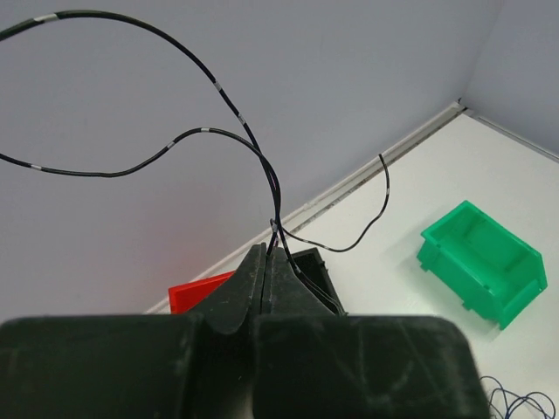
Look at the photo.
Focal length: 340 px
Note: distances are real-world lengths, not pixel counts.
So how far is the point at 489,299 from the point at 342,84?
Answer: About 15.8 inches.
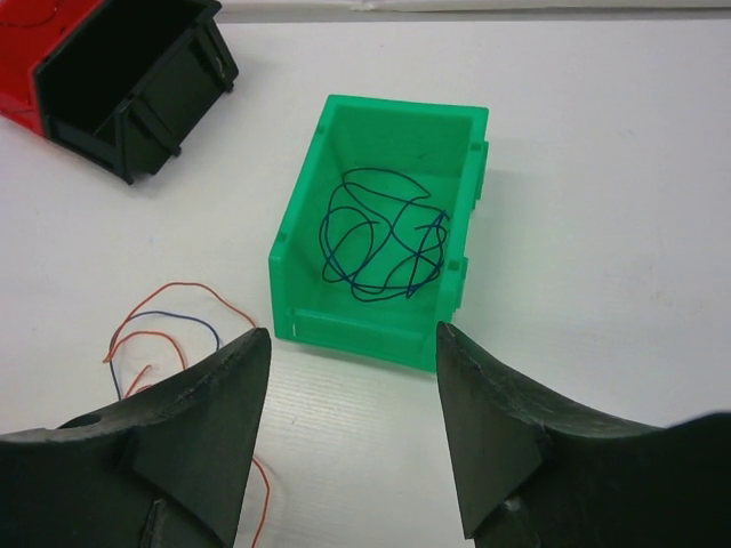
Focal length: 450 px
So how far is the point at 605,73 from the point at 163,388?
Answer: About 18.1 inches.
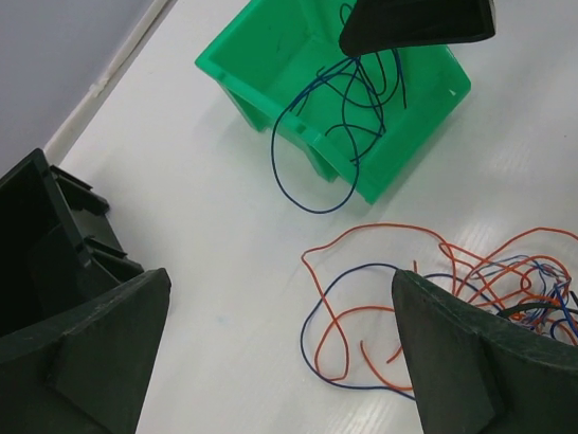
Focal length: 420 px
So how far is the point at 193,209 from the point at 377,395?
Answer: About 9.0 inches.
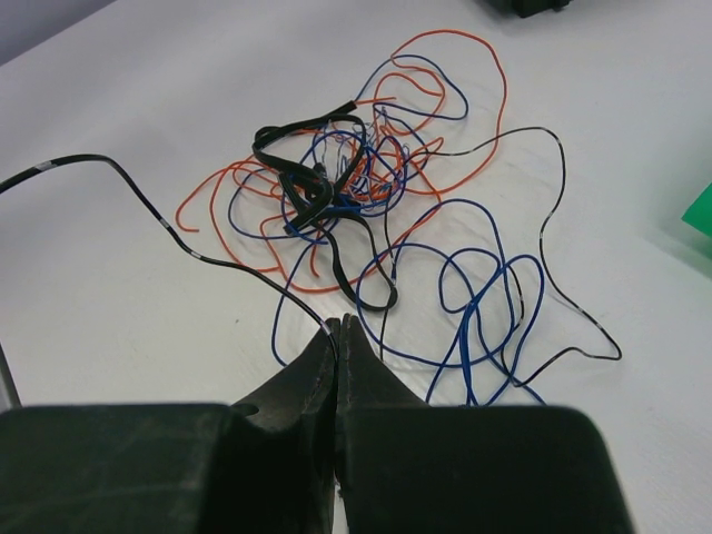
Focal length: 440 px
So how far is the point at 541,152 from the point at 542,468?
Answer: About 12.0 inches.
